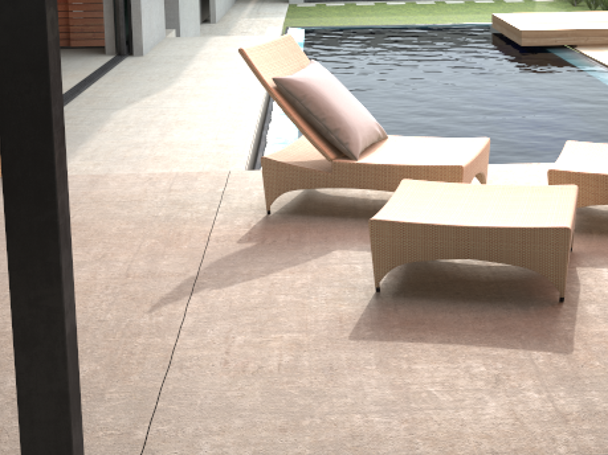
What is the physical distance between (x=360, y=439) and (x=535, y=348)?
2.94 feet

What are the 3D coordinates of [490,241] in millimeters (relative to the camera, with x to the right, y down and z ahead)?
(709, 51, 4435)

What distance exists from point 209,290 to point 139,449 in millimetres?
1388

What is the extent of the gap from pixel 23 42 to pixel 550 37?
41.8 ft

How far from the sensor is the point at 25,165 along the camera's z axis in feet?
8.86

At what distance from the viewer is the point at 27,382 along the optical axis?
284 cm

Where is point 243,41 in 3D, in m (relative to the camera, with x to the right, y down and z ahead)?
(-0.85, -2.60, 16.26)

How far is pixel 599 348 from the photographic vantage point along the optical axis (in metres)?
3.97

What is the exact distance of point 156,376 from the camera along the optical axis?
388cm

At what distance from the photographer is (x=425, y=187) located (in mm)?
5078

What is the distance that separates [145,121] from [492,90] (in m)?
3.50

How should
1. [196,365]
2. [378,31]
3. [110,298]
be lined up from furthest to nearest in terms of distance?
[378,31] → [110,298] → [196,365]

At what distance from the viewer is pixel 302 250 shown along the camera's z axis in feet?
17.1

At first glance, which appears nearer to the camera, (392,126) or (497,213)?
(497,213)

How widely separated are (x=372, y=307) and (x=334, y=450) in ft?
3.89

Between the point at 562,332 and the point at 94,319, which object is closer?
the point at 562,332

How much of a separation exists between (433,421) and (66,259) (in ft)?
4.09

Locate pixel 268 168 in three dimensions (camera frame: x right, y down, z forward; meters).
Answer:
(-0.17, -0.29, 5.76)

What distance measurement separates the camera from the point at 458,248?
176 inches

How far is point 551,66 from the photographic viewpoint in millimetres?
13061

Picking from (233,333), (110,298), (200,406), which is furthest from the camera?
(110,298)

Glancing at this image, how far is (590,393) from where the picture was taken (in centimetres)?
362

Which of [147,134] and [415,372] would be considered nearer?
[415,372]
